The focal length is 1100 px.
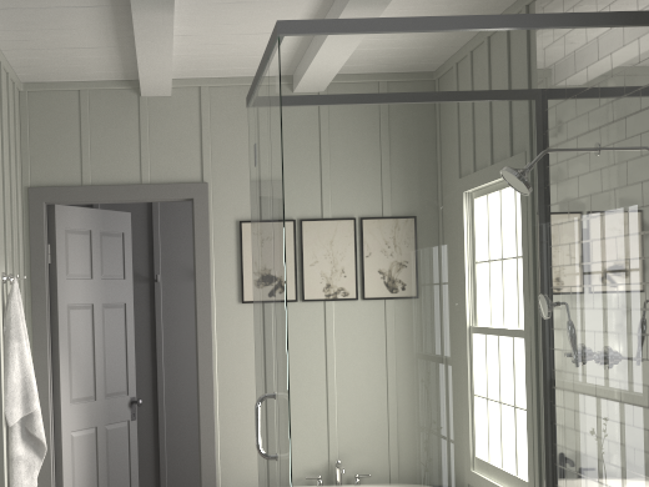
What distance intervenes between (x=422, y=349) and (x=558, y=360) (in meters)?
0.41

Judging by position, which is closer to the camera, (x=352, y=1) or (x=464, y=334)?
(x=464, y=334)

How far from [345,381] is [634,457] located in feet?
2.96

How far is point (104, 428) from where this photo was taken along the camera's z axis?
21.1ft

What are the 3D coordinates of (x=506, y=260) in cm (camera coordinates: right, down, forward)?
(54, 5, 342)

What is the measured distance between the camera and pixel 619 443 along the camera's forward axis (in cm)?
344

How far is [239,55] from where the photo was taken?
5.70 m

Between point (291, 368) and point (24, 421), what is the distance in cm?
233

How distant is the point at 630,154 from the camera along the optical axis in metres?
3.49

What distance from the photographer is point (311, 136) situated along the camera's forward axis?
11.0 ft

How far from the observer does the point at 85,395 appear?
6.27 m

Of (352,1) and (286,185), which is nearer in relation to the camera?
(286,185)

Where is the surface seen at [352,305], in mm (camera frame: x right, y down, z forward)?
(82, 186, 3346)

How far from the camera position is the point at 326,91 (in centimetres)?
337

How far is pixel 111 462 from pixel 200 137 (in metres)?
2.02

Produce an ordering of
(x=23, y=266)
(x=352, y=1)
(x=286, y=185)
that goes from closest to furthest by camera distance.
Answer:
(x=286, y=185) → (x=352, y=1) → (x=23, y=266)

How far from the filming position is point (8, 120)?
219 inches

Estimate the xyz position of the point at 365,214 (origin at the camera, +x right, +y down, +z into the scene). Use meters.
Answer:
(0.12, -0.09, 3.37)

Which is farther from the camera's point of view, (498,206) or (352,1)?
(352,1)

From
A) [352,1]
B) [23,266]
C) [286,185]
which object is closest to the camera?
[286,185]

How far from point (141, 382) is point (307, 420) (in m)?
4.24

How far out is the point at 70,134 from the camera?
20.0ft

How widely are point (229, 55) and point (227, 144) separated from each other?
66cm
